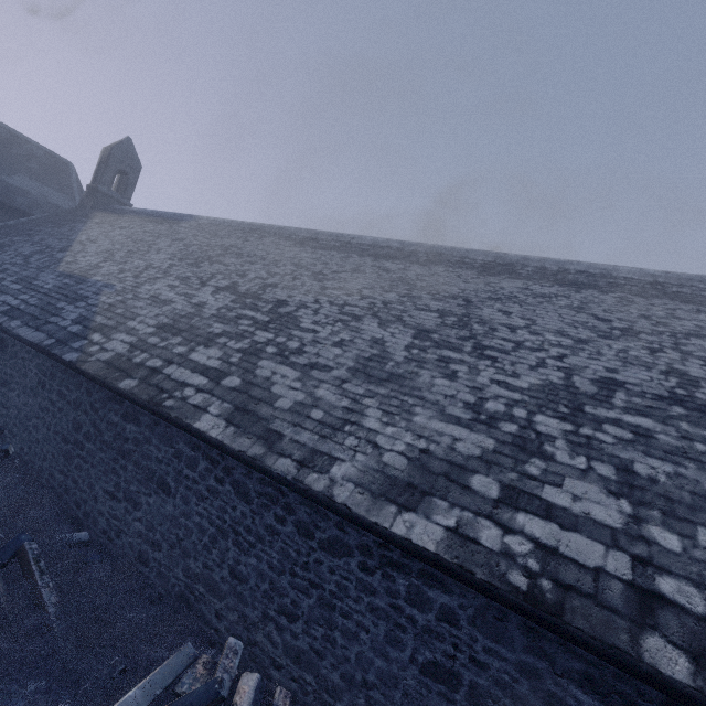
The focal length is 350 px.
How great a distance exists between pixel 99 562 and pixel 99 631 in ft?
5.51

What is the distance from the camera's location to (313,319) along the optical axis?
8.18 metres

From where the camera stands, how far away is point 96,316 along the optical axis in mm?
8875

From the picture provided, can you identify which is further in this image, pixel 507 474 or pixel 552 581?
pixel 507 474

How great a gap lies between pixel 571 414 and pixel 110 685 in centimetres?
678

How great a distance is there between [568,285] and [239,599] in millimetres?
9725

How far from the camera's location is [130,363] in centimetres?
707

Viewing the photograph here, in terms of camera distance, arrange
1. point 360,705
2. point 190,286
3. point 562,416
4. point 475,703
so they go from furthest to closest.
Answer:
1. point 190,286
2. point 562,416
3. point 360,705
4. point 475,703

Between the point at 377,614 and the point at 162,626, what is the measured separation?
296cm

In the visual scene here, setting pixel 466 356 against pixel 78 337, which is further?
pixel 78 337

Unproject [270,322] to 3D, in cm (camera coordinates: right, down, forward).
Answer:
(-189, -70, 811)

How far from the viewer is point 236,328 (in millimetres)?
7949

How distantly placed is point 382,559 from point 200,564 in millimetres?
2930

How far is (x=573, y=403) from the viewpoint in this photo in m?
5.46

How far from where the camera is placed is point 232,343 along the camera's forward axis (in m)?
7.41

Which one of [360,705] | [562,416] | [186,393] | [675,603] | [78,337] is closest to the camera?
[675,603]

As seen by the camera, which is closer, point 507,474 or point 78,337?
point 507,474

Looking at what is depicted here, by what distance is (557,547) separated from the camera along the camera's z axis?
147 inches

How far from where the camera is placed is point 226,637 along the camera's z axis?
4.87m

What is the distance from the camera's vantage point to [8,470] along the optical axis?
7.57 meters

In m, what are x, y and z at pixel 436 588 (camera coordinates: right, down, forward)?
(0.91, 2.58, 3.87)

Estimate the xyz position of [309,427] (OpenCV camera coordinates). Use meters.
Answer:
(-0.66, 1.13, 5.36)

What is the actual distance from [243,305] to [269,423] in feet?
14.4
